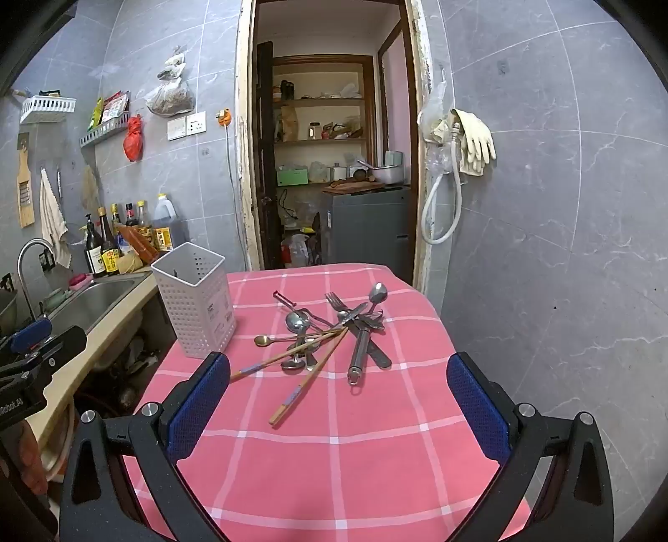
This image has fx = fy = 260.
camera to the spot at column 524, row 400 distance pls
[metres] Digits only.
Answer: 0.559
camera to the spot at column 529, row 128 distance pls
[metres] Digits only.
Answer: 0.455
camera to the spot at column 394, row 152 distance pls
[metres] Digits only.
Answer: 1.506
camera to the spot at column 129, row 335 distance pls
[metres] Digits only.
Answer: 0.587
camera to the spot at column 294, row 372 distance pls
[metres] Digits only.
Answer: 0.337
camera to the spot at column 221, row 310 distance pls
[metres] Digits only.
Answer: 0.393
